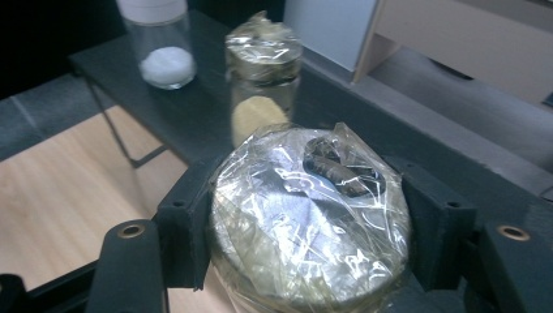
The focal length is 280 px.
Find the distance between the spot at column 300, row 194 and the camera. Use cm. Relative to the camera, the spot at column 300, row 194 sits at a depth of 8.1 centimetres.
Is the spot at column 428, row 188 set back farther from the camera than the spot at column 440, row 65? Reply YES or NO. NO.
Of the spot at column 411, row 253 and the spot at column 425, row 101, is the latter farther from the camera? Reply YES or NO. YES.
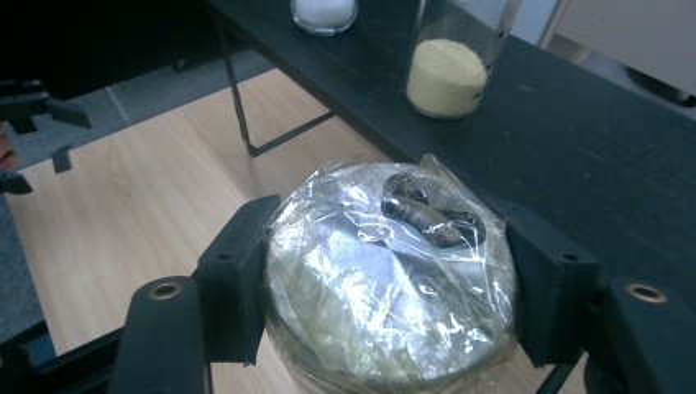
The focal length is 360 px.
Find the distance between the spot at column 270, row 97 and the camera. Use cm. Relative to the camera, the spot at column 270, row 97 sits at a depth of 71.2 centimetres.
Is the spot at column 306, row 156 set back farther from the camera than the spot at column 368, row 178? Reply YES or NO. YES.
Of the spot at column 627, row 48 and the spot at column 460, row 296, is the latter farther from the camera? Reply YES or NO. NO.
